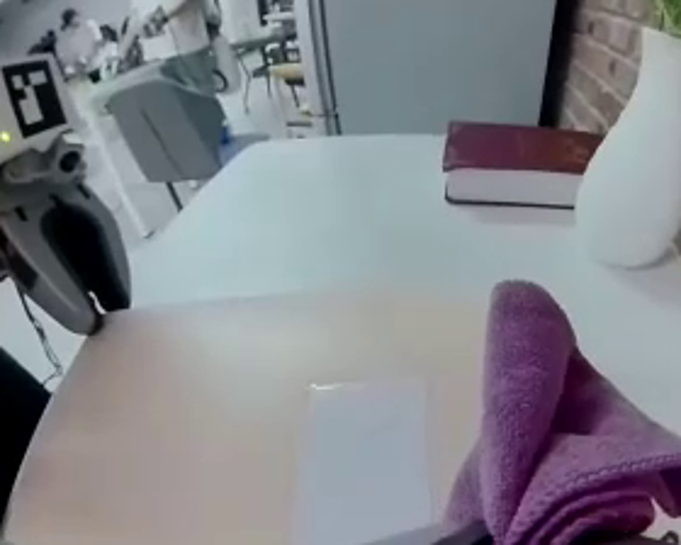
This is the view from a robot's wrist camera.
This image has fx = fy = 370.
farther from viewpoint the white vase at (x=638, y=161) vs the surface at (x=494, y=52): The surface at (x=494, y=52).
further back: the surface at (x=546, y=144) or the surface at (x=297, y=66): The surface at (x=297, y=66).
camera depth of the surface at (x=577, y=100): 69.2 centimeters.
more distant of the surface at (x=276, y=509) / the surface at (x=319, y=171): The surface at (x=319, y=171).
